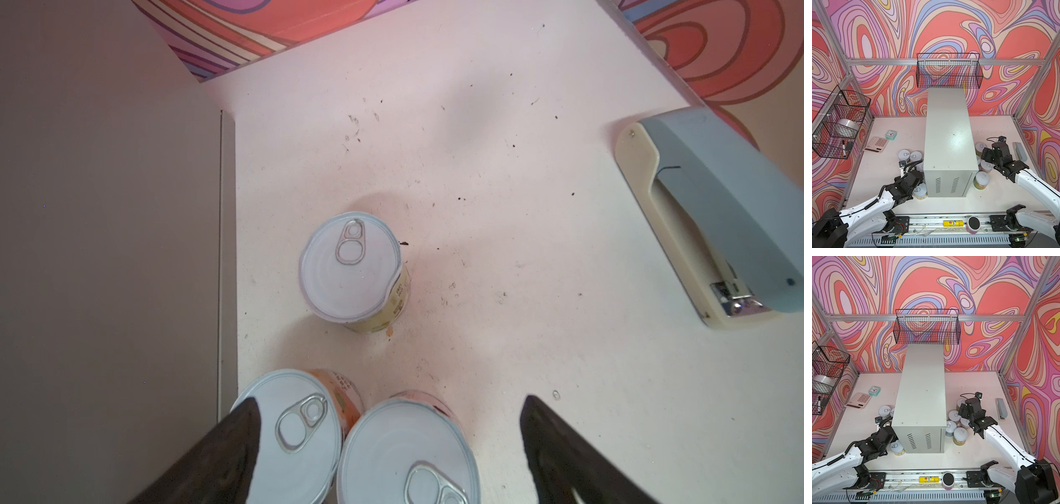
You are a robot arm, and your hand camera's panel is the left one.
Operator: Which direction and how far sideways to align the fingertips with the lone can seen at (351,271)? Report lengths in cm. Round it.
Robot: Left 2 cm
Operator: Is the gripper pointing at the pink can seen at (409,454) tightly enough, meaning within 3 cm? Return a boolean.
Robot: False
Operator: Please estimate how far the pink can seen at (409,454) lies ahead of the gripper tips along its pointing axis. Report lengths in cm. Round it.
Robot: 3 cm
Operator: Which way, up or down in the wrist camera picture, should the jaws move so they point straight at the stapler seen at (714,209)?
Robot: Up
Operator: The orange can seen at (295,426) closer than 20 cm to the fingertips? Return a boolean.
Robot: True
Operator: How far into the scene is the lone can seen at (351,271), counting from the camera? Report lengths in cm. Round it.
Robot: 19 cm
Operator: How far does the hand need to go straight ahead to be even with the stapler seen at (714,209)? Report lengths in cm. Round it.
Robot: 11 cm
